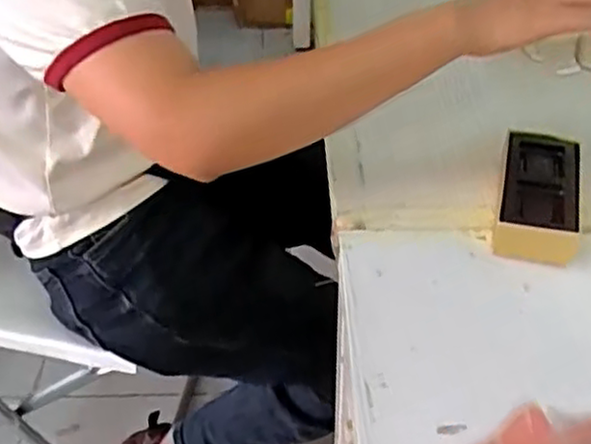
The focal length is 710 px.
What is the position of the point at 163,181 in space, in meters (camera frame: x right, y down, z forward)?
(-0.140, -0.042, 0.759)

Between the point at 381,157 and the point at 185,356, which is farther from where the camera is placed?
the point at 185,356

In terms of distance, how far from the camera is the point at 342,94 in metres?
0.494

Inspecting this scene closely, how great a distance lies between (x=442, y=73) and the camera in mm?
648

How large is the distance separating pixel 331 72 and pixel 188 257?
0.343 metres

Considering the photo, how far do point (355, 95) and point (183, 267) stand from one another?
1.105 ft

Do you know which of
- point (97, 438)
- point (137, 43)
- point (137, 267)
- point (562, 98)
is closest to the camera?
point (137, 43)

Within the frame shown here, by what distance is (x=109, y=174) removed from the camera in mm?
732

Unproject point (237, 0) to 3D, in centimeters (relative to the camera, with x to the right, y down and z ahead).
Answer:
(-18.6, -71.4, 230.3)

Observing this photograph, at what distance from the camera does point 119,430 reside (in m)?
1.290

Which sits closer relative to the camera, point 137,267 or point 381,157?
point 381,157

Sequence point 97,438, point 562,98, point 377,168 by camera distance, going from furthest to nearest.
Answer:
1. point 97,438
2. point 562,98
3. point 377,168

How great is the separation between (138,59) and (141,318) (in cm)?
33.3

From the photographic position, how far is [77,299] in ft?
2.564

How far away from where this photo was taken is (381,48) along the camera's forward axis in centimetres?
48.8

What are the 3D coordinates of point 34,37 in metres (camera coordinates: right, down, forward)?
(-0.192, -0.136, 0.528)

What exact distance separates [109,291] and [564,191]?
0.475m

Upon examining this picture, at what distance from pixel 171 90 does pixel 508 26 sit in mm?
241

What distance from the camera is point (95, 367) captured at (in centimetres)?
82.8

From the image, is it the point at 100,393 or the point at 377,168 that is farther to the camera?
the point at 100,393

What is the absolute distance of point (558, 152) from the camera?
54.8 centimetres

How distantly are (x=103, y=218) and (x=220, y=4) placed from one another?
1747 millimetres

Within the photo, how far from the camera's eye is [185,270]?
76.3 cm
